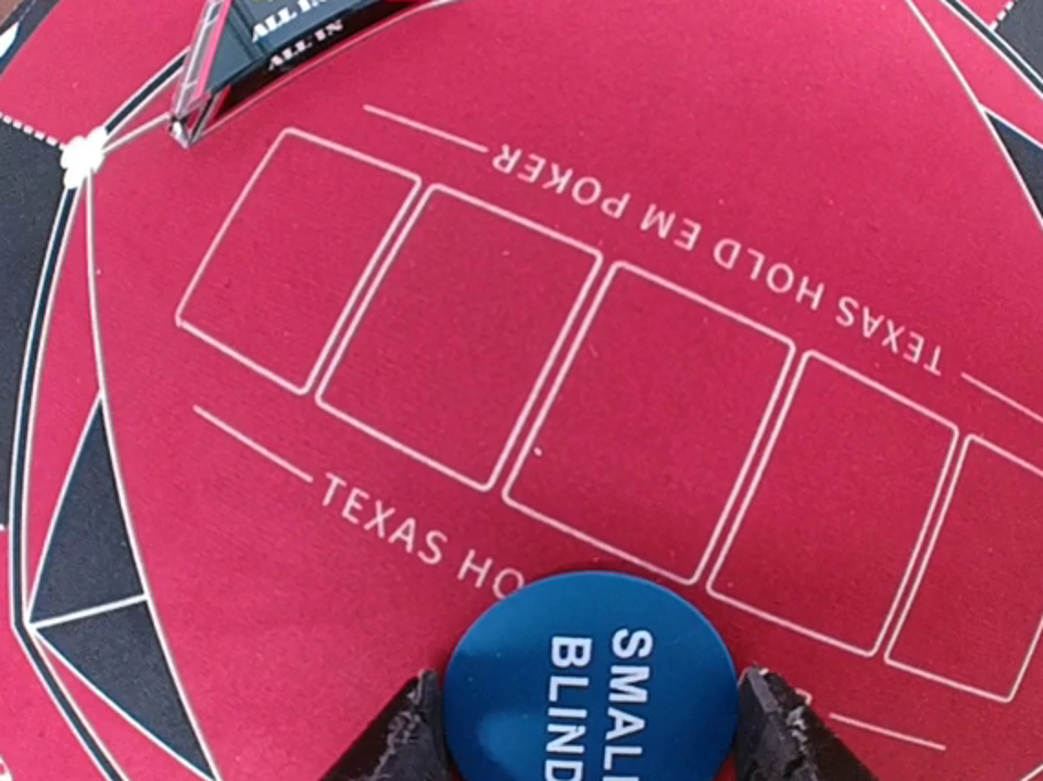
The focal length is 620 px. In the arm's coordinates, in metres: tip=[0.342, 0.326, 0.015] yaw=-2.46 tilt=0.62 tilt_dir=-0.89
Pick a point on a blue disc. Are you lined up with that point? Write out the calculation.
Blue disc: pixel (592, 703)
Where the gripper would land if it went straight down: (594, 708)
Gap right in the image ≈ 0.000 m
Gap up in the image ≈ 0.001 m
Image right, in the arm's axes = (cos(yaw), sin(yaw)) = (cos(-2.46), sin(-2.46)) = (-0.777, -0.630)
Image up, in the arm's axes = (-sin(yaw), cos(yaw)) = (0.630, -0.777)
Move = gap right × image right + gap up × image up = 0.000 × (-0.777, -0.630) + 0.001 × (0.630, -0.777) = (0.001, -0.001) m
New position = tip + move = (0.342, 0.326) + (0.001, -0.001) = (0.343, 0.325) m
Length of the move = √(0.001² + (-0.001)²) = 0.001 m
Lined up (within 0.02 m)? 0.001 < 0.02, so yes
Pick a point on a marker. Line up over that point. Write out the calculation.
Marker: pixel (292, 15)
Where the gripper would land if it went straight down: (594, 708)
Gap right in the image ≈ -0.063 m
Gap up in the image ≈ 0.136 m
Image right, in the arm's axes = (cos(yaw), sin(yaw)) = (cos(-2.46), sin(-2.46)) = (-0.777, -0.630)
Image up, in the arm's axes = (-sin(yaw), cos(yaw)) = (0.630, -0.777)
Move = gap right × image right + gap up × image up = -0.063 × (-0.777, -0.630) + 0.136 × (0.630, -0.777) = (0.135, -0.066) m
New position = tip + move = (0.342, 0.326) + (0.135, -0.066) = (0.477, 0.260) m
Length of the move = √(0.135² + (-0.066)²) = 0.150 m
Lined up before moving (within 0.02 m)? 0.150 ≥ 0.02, so no
